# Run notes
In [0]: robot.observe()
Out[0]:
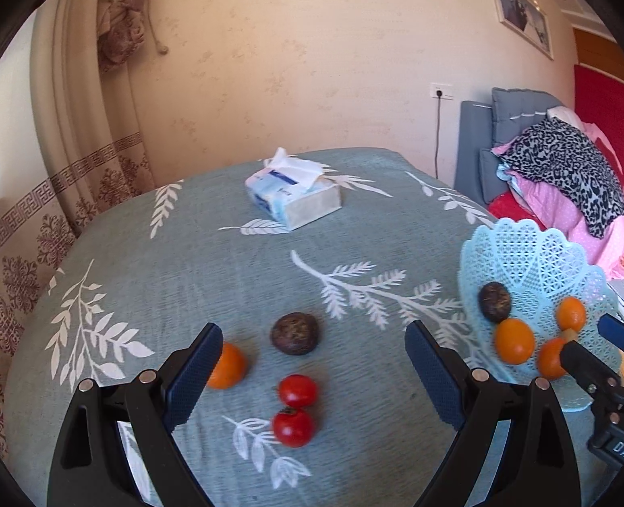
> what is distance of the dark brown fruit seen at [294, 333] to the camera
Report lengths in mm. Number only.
191
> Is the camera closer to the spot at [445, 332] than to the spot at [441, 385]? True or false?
false
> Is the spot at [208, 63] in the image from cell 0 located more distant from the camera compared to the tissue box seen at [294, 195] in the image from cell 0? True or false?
true
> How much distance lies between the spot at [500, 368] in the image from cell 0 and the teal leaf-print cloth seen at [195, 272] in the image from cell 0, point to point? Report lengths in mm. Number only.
339
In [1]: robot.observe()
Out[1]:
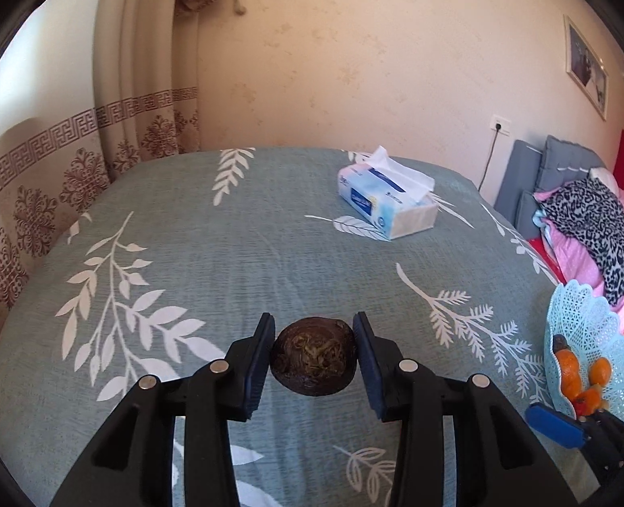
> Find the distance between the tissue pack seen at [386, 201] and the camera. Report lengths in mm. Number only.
289
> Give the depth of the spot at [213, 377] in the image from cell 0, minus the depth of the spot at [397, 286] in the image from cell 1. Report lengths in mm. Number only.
-87
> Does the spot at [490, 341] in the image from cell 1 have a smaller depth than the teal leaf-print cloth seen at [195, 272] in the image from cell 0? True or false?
true
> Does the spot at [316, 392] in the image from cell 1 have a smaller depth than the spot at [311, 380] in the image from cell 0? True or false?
true
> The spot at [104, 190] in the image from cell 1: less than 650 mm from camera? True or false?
true
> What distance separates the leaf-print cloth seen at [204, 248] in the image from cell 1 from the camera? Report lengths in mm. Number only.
262
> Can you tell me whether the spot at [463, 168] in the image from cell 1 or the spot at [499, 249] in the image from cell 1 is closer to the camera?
spot at [499, 249] in the image from cell 1
